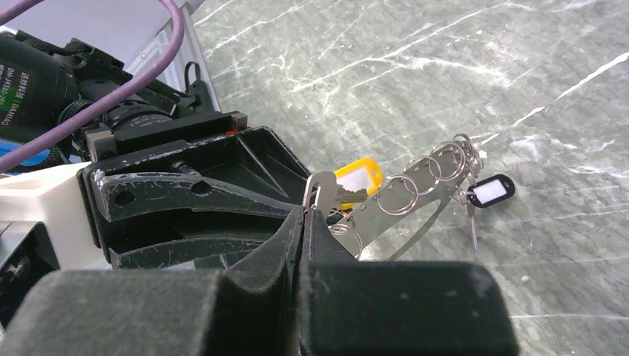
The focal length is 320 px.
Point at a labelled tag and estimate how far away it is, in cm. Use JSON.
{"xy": [494, 189], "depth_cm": 25.8}
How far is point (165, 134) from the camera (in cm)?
17.0
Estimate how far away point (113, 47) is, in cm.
62.0
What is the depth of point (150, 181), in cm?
14.5
